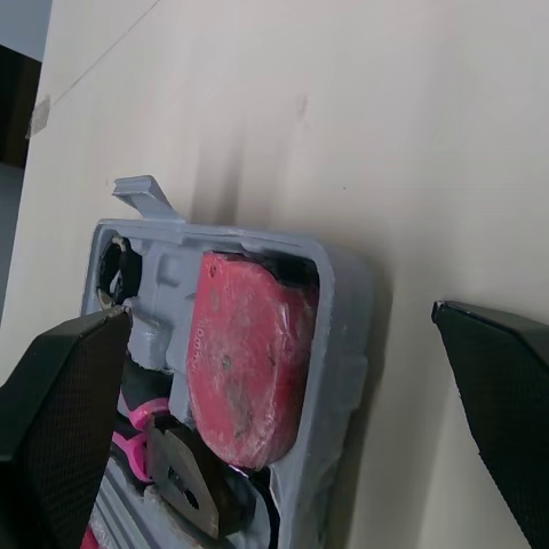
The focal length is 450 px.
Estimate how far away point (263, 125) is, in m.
0.17
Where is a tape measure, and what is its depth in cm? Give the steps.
Location: (245, 365)
Opposite edges: (232, 463), (262, 267)
Span in the image = √((262 - 232)² + (463 - 267)²) = 198 px
Real span ≈ 5.4 cm
Distance from the camera = focal length · real span / span in the image = 450 · 5.4 / 198 = 12.3 cm
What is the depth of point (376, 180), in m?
0.12
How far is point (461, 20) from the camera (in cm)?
10.4
